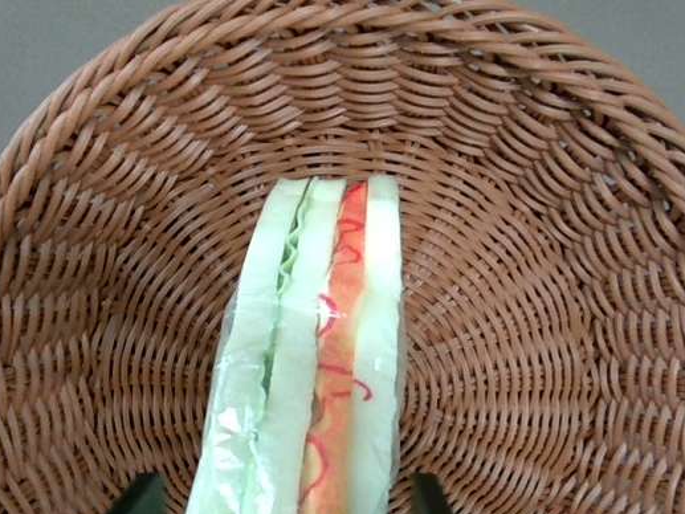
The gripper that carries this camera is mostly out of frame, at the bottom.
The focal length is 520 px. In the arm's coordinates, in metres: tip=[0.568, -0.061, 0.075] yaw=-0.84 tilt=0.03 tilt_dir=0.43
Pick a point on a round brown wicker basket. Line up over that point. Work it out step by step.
Round brown wicker basket: pixel (578, 314)
Where the gripper would land: (291, 489)
Error right in the picture ≈ 0.118 m
Error up in the picture ≈ 0.048 m
Picture right, in the arm's axes = (cos(yaw), sin(yaw)) = (cos(-0.84), sin(-0.84)) = (0.667, -0.745)
Picture up, in the arm's axes = (-sin(yaw), cos(yaw)) = (0.745, 0.667)
Move = error right × picture right + error up × picture up = 0.118 × (0.667, -0.745) + 0.048 × (0.745, 0.667) = (0.114, -0.056) m
New position = tip + move = (0.568, -0.061) + (0.114, -0.056) = (0.682, -0.117) m
Length of the move = √(0.114² + (-0.056)²) = 0.127 m
Already lined up (within 0.02 m)? 0.127 ≥ 0.02, so no
